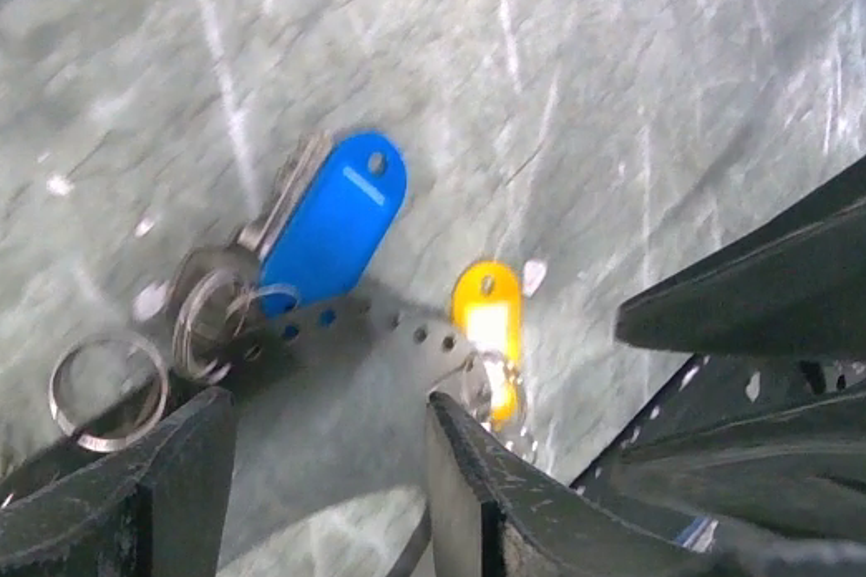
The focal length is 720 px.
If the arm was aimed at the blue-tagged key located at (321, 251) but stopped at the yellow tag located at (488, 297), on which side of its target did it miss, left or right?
right

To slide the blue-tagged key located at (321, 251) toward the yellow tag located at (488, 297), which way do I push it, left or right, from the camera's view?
right

